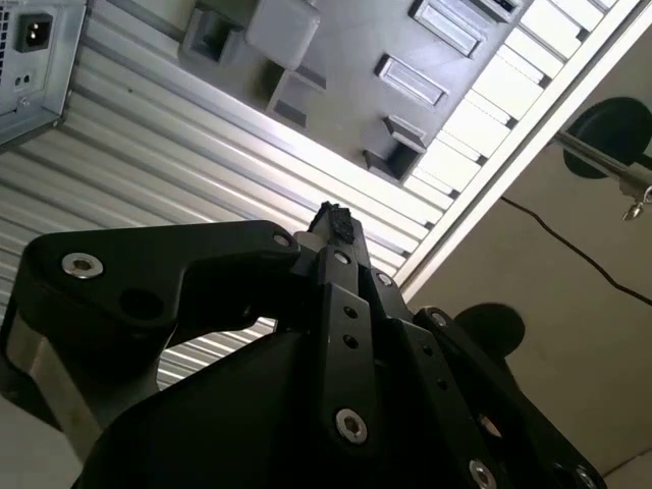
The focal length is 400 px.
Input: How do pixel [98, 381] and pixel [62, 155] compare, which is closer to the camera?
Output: pixel [98, 381]
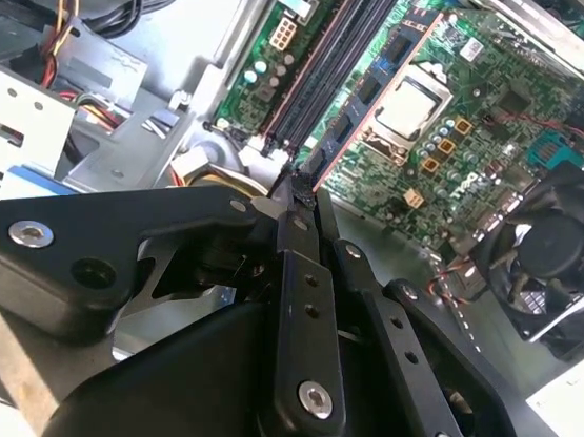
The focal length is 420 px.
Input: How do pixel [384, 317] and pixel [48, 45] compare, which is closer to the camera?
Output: pixel [384, 317]
